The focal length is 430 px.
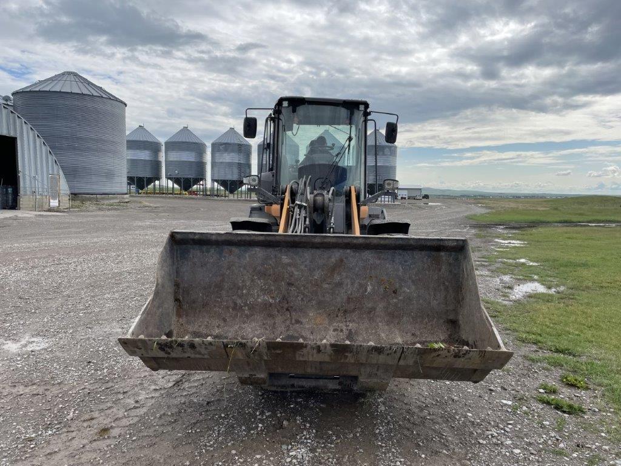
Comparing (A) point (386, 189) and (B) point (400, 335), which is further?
(A) point (386, 189)

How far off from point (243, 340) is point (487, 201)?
76.4 metres

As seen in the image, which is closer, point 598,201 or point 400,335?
point 400,335

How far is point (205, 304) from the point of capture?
3.50m

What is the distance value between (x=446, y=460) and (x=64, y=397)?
2.87m

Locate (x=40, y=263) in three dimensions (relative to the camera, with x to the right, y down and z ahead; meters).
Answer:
(-5.29, 0.60, 8.44)

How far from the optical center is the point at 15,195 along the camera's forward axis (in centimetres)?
2081

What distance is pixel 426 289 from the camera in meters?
3.46

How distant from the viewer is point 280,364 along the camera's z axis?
2.68m

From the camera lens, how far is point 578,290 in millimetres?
7402

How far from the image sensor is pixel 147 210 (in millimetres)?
26016

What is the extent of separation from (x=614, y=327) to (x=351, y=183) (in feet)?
12.3

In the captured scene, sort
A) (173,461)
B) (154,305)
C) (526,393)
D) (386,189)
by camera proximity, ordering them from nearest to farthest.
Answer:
(173,461) < (154,305) < (526,393) < (386,189)

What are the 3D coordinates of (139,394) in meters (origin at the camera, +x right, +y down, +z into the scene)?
(-1.38, 1.30, 3.47)

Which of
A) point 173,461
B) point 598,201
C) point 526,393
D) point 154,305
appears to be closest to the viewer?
point 173,461

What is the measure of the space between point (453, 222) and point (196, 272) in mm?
21255

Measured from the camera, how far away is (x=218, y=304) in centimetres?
351

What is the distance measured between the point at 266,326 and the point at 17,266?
696cm

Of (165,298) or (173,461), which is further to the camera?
(165,298)

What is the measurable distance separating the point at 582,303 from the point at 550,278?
190 cm

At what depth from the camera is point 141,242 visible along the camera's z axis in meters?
11.8

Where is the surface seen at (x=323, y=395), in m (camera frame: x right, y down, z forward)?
(0.10, 1.30, 3.46)

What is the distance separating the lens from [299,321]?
11.5ft
